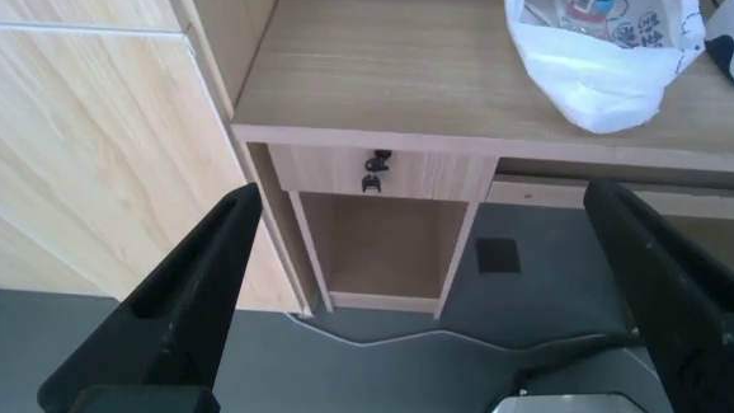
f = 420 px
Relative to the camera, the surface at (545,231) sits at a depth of 119.1 centimeters.
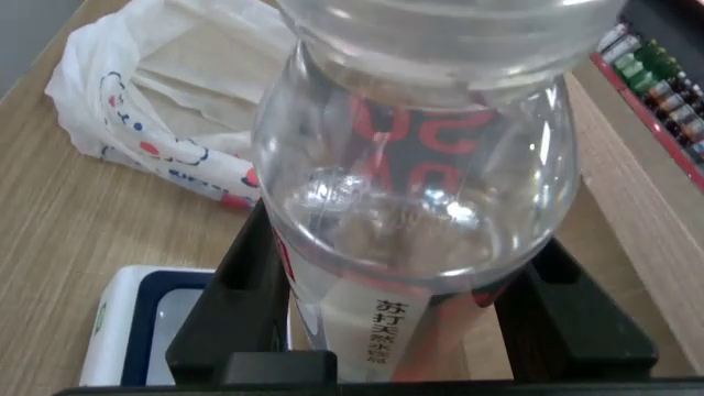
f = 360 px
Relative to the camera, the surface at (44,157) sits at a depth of 26.4 centimeters.
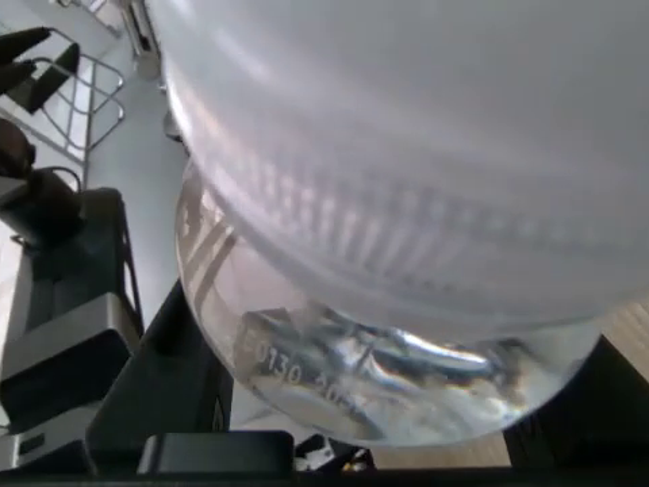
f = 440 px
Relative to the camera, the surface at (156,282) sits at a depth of 171.6 centimeters.
